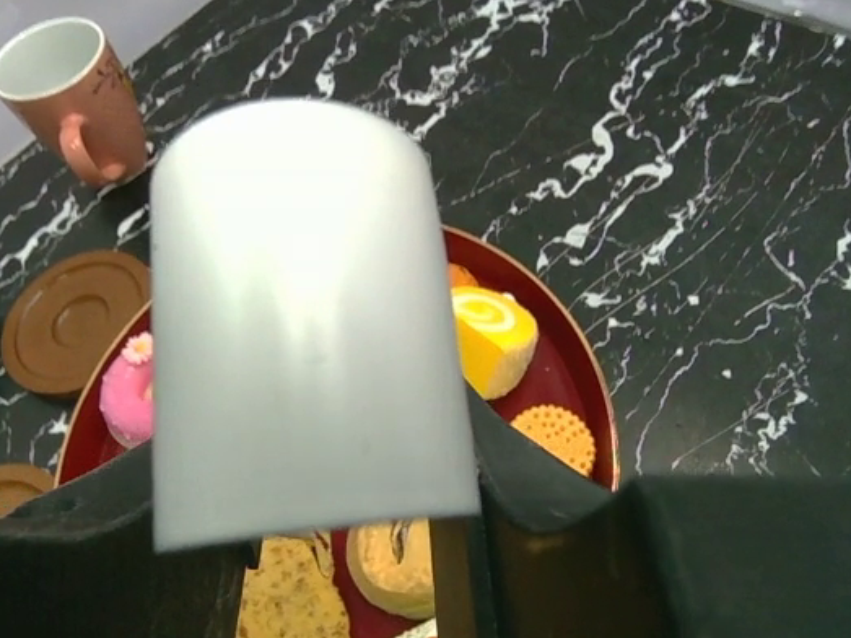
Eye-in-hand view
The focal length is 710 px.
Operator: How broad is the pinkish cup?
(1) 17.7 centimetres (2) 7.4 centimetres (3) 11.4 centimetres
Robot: (2)
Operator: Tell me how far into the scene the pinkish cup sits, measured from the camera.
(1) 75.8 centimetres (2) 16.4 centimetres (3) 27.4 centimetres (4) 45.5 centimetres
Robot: (4)
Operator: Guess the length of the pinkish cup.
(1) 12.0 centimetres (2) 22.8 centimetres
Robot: (1)
